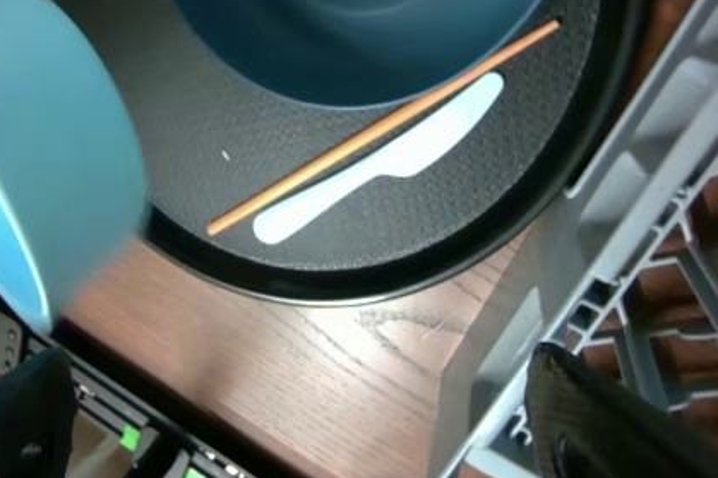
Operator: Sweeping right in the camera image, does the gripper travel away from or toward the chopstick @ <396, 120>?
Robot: toward
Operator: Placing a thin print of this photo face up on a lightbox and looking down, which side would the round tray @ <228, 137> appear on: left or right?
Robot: left
